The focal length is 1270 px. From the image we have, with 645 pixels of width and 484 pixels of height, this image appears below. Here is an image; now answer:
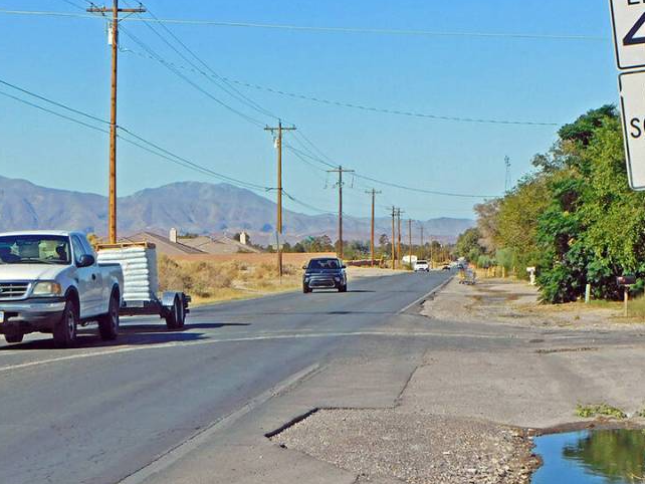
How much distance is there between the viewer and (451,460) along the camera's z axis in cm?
1107

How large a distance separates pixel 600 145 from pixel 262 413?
2947cm

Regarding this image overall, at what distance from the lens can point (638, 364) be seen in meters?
20.0

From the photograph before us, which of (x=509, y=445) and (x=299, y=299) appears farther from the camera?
(x=299, y=299)

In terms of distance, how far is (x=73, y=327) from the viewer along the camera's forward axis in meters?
23.3

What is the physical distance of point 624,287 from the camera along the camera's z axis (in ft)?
147

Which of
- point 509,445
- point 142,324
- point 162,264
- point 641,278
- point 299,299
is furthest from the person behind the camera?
point 162,264

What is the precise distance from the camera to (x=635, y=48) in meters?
8.98

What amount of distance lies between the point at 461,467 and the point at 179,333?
58.1ft

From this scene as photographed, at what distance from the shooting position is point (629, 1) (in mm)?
8987

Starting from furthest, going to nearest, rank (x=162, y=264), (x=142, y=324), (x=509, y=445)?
(x=162, y=264)
(x=142, y=324)
(x=509, y=445)

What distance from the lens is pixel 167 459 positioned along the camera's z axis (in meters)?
10.8

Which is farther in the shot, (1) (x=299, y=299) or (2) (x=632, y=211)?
(1) (x=299, y=299)

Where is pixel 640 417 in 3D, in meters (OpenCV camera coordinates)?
(3.50, 1.93, 13.85)

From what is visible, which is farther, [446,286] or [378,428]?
[446,286]

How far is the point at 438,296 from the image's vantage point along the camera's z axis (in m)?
57.8

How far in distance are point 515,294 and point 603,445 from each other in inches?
2045

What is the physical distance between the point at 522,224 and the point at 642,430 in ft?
210

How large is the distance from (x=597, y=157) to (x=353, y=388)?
2545 cm

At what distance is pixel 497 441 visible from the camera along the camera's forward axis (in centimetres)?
1237

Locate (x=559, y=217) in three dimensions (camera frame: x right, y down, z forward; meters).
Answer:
(9.02, -0.94, 48.04)

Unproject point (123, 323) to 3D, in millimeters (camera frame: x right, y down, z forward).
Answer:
(-5342, 2194, 34037)

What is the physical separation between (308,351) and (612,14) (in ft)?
46.2
